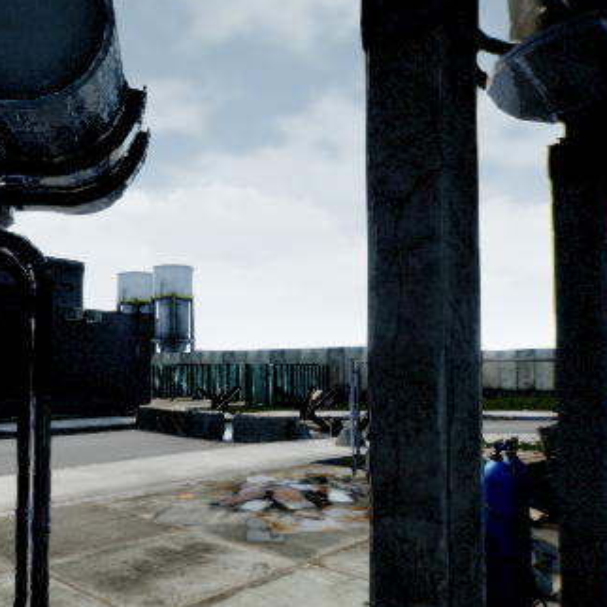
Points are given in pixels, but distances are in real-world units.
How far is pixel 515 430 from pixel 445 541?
22.1 m

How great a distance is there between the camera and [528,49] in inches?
143

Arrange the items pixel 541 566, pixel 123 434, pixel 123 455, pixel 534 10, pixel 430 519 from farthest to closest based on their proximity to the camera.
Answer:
pixel 123 434
pixel 123 455
pixel 541 566
pixel 534 10
pixel 430 519

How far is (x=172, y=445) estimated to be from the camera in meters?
16.8

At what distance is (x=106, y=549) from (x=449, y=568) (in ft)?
17.7

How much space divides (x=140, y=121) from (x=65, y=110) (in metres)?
0.60

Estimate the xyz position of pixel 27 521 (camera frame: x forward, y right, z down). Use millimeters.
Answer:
(3541, -1750, 1378)

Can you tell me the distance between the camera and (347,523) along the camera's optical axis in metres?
7.86

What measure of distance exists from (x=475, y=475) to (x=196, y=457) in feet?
39.1

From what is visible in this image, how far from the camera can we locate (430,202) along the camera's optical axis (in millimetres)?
2229

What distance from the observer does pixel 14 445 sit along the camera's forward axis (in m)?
16.2

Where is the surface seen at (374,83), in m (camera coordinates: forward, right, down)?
(2.42, 0.25, -0.83)

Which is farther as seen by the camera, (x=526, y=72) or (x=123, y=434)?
(x=123, y=434)

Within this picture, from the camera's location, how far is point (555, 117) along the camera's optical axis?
4592 mm

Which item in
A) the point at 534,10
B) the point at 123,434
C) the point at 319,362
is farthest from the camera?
the point at 319,362

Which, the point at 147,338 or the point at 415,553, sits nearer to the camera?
the point at 415,553

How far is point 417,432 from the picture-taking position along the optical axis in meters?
2.18

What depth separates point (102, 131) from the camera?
9.90 ft

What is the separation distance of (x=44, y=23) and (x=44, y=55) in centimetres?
14

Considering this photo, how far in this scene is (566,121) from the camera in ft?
14.1

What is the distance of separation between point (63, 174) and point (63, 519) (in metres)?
6.16

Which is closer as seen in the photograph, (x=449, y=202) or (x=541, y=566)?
(x=449, y=202)

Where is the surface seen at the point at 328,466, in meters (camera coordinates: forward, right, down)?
(12.47, 0.46, 3.41)
